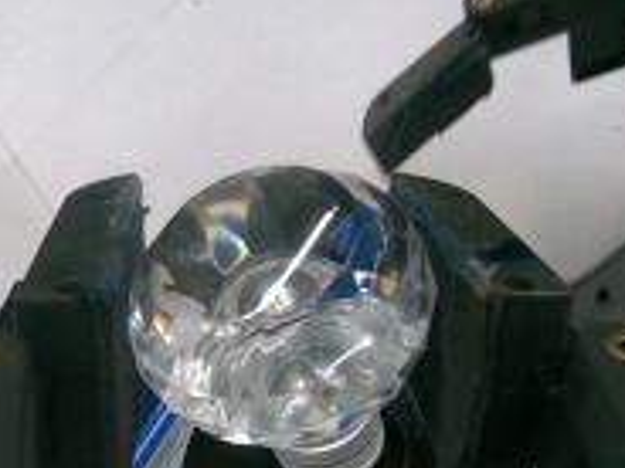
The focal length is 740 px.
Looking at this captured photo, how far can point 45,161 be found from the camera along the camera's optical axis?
35.2 centimetres

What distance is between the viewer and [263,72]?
404mm

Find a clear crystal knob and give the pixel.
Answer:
(280, 320)

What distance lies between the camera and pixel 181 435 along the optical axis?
236mm

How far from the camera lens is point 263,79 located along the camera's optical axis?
1.308 feet

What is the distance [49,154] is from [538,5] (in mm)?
246

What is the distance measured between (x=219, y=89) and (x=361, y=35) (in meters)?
0.092

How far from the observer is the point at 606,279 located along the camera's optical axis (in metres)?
0.163

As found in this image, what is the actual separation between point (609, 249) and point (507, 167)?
2.34 inches

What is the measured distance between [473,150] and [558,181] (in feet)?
0.130

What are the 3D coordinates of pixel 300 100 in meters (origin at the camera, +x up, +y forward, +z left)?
(0.068, 0.386, 0.007)

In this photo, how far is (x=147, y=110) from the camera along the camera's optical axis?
0.382 m

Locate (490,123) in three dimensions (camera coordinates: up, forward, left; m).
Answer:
(0.052, 0.369, -0.084)

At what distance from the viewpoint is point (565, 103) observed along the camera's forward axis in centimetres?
37.9

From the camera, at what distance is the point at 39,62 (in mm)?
417
